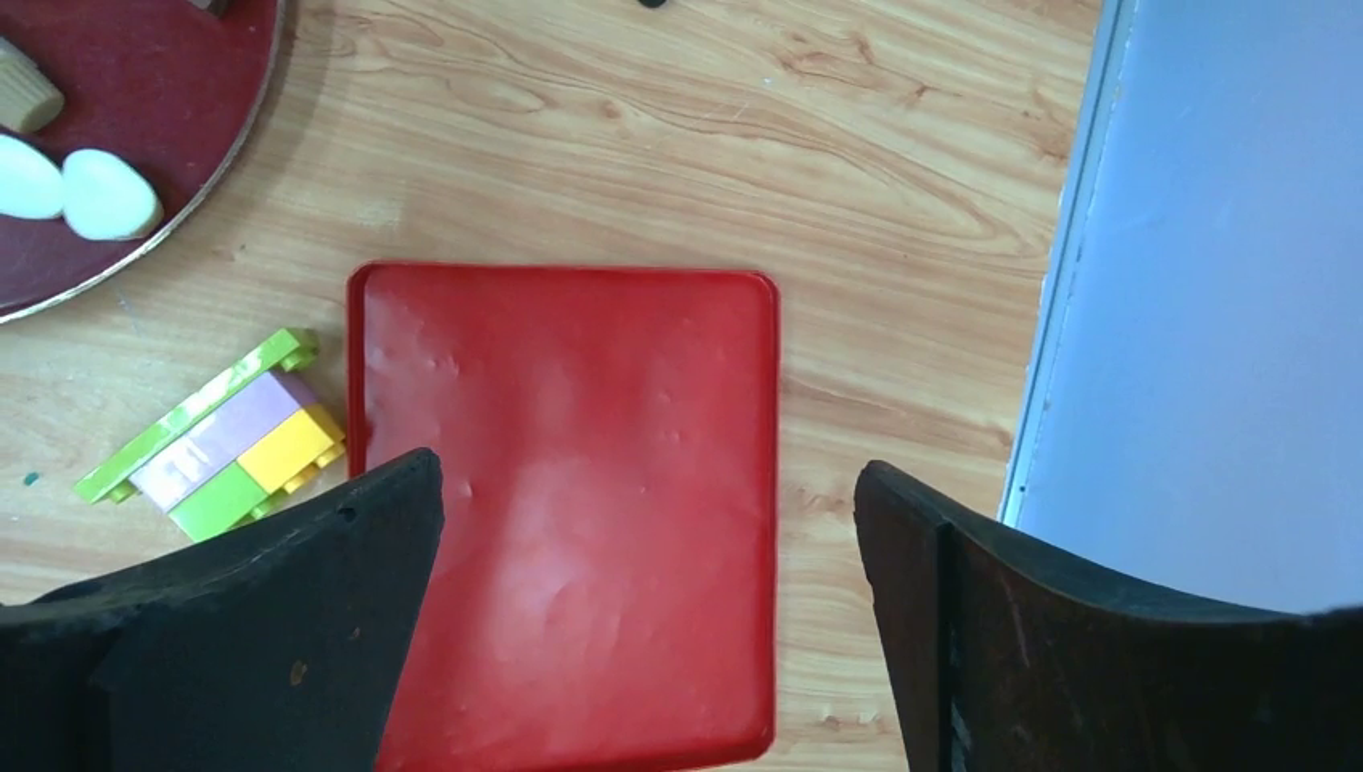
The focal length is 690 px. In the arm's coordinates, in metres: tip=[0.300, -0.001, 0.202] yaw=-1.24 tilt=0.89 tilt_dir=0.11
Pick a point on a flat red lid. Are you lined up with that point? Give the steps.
Flat red lid: pixel (563, 515)
Spot straight below the gripper: (563, 415)
Gap right in the image ≈ 0.000 m
Gap up in the image ≈ -0.049 m
Image right, in the arm's axes = (cos(yaw), sin(yaw)) = (cos(-1.24), sin(-1.24)) = (0.325, -0.946)
Image up, in the arm's axes = (-sin(yaw), cos(yaw)) = (0.946, 0.325)
Move = gap right × image right + gap up × image up = 0.000 × (0.325, -0.946) + (-0.049) × (0.946, 0.325) = (-0.046, -0.016) m
Goal = tip + move = (0.300, -0.001) + (-0.046, -0.016) = (0.254, -0.017) m
Distance to move = √((-0.046)² + (-0.016)²) = 0.049 m
Lined up (within 0.02 m)? 0.049 ≥ 0.02, so no
